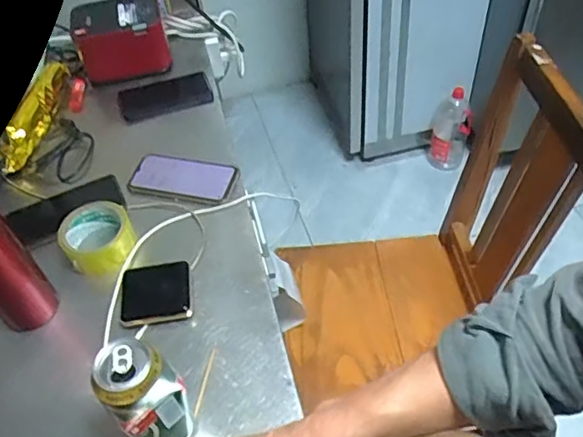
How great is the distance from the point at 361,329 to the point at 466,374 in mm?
708

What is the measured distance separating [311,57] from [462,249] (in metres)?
1.48

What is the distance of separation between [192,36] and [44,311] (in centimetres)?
66.2

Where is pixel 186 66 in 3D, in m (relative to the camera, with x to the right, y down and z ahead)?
(-0.220, -0.318, 1.204)

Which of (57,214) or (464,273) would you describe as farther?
(57,214)

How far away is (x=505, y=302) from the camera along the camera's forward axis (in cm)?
39.5

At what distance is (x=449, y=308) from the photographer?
3.548 ft

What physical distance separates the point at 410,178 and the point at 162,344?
139.1 centimetres

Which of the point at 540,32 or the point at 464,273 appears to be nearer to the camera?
the point at 464,273

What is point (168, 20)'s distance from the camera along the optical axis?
1.19 meters

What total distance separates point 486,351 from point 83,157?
2.593ft

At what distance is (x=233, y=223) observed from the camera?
84.1 cm

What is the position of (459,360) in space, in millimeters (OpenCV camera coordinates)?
(115, 97, 394)

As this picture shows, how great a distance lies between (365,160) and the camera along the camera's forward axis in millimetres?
2004

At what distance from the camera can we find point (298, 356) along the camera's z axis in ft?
3.47

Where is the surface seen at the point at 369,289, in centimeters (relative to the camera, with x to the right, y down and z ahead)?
(15.4, 14.2, 114.7)

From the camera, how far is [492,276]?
40.75 inches

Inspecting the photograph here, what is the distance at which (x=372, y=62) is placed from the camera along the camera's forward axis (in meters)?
1.77

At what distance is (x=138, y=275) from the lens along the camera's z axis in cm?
76.4

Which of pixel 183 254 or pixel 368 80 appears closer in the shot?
pixel 183 254

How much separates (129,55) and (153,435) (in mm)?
726

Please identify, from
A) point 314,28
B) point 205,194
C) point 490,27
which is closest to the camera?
point 205,194

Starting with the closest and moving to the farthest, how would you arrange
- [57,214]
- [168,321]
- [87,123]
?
1. [168,321]
2. [87,123]
3. [57,214]
